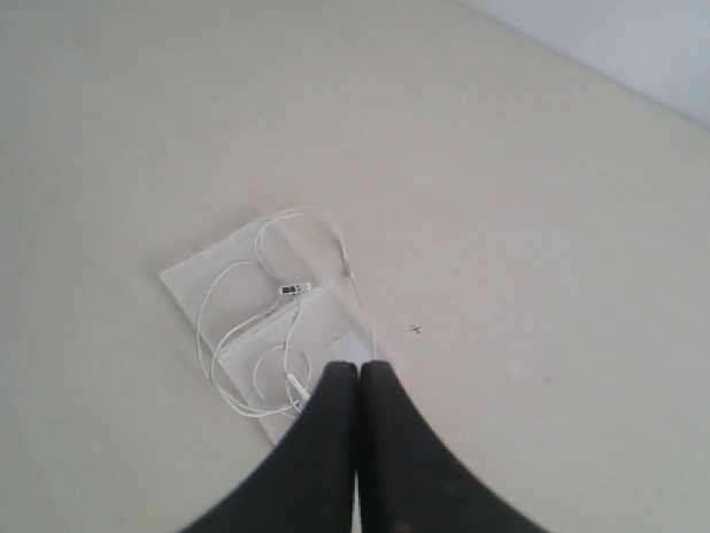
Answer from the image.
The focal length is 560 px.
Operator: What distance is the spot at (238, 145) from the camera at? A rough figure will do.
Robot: It's about 59 centimeters away.
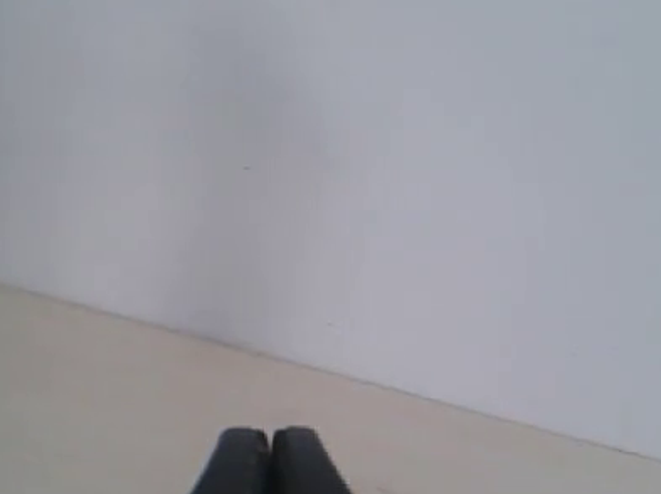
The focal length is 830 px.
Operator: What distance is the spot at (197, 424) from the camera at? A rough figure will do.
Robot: It's about 62 centimeters away.
